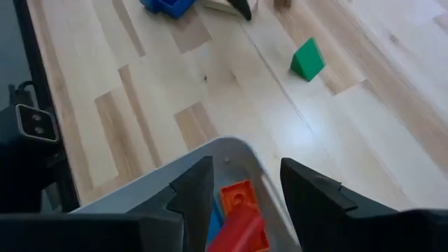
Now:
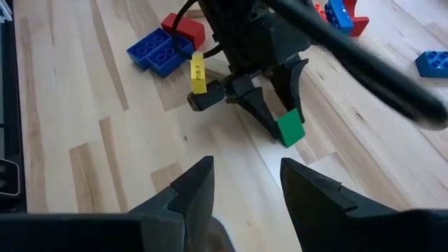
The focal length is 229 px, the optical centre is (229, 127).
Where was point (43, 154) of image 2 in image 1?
[71, 105]
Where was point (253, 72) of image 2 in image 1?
out of view
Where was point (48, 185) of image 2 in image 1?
[81, 132]
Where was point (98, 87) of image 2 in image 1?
[112, 36]
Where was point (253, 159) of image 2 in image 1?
[276, 94]
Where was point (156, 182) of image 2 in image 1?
[181, 124]
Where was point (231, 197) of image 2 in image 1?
[256, 131]
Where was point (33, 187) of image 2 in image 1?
[69, 135]
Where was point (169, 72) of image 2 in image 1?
[182, 12]
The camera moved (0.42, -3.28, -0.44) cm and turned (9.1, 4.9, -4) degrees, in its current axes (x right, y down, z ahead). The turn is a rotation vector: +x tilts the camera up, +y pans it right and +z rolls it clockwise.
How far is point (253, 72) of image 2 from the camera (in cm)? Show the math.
Match in image 1: out of view, so can't triangulate
Depth by eye ≈ 25.1 cm
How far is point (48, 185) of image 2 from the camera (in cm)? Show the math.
Match in image 1: (81, 132)
Lens distortion: small
Corrected for the turn = (81, 132) rotated by (-9.1, -4.9, 4) degrees = (48, 158)
Disparity in y = 158 - 185 = -27 px
Pixels from centre = 158 - 127 = 31 px
Depth = (focal length · move down - pixels from centre · move ahead) / disparity = (229 · (-3.28) - 31 · (-0.44)) / (-27) = (-751.12 - (-13.64)) / (-27) = -737.48 / (-27) = 27.3 cm
